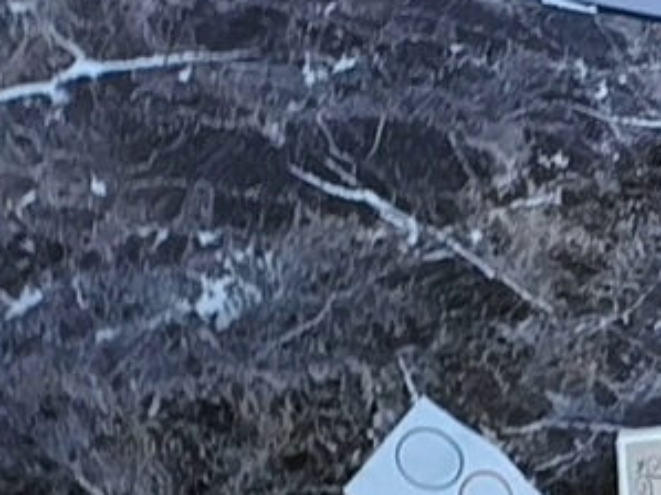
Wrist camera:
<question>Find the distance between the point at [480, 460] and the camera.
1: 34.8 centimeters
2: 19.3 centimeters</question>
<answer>1</answer>
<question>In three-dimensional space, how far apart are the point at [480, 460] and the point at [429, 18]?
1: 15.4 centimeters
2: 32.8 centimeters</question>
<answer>2</answer>
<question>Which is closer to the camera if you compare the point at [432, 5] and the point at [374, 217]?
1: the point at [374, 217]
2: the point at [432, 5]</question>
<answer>1</answer>
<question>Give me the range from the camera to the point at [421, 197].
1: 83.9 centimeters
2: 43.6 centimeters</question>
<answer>2</answer>
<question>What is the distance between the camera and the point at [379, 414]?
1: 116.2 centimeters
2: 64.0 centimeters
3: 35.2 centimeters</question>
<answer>3</answer>
